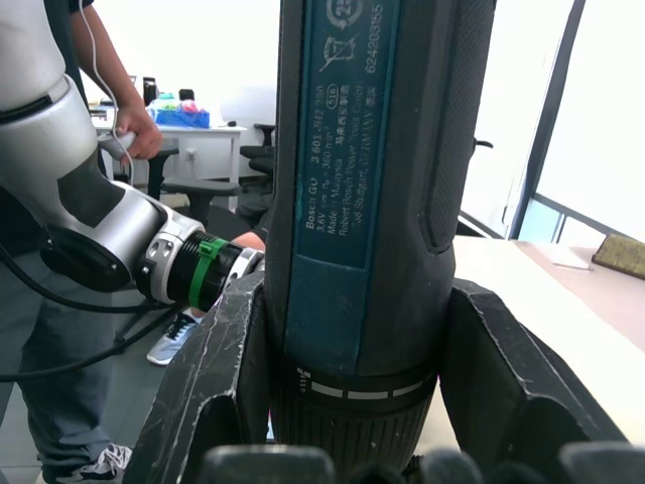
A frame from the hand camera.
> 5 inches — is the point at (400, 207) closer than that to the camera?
Yes.
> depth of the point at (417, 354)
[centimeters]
It's about 7.6 centimeters away.
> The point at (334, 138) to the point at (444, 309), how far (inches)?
approx 1.6 inches
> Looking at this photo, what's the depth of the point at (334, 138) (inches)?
It's 2.4 inches away.
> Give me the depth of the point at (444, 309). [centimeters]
Approximately 7.7 centimeters.
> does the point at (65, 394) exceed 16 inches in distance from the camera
Yes.
